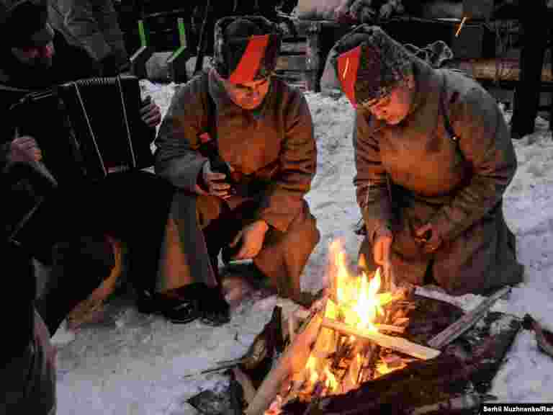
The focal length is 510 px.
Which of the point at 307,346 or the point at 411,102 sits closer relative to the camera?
the point at 307,346

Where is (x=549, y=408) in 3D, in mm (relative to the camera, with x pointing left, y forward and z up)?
(-1320, 2492, -969)

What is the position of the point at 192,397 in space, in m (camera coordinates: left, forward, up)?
(0.47, 2.82, -1.06)

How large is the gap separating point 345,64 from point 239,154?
1.10 meters

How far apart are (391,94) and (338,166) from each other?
140 inches

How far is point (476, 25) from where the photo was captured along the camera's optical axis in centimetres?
742

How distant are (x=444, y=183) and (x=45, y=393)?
293cm

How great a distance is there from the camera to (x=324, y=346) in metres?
2.78

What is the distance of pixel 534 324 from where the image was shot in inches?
119

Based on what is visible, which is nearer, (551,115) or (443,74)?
(443,74)

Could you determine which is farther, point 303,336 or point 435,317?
point 435,317

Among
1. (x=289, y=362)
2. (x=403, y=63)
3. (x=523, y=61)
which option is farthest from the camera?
(x=523, y=61)

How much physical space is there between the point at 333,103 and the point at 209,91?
5112mm

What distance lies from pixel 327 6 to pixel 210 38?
413 centimetres

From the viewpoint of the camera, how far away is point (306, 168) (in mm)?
3778

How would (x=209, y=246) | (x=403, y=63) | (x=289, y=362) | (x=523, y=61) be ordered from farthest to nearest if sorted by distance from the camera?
(x=523, y=61) → (x=209, y=246) → (x=403, y=63) → (x=289, y=362)

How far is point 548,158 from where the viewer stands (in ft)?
19.3

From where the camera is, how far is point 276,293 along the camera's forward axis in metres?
4.02

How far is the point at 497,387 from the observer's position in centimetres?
267

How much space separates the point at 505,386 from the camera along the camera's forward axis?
8.77 feet

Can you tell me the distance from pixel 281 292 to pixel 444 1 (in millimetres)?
6206

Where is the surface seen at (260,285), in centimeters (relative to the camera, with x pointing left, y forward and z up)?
(13, 419, -64)

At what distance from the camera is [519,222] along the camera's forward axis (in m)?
4.73
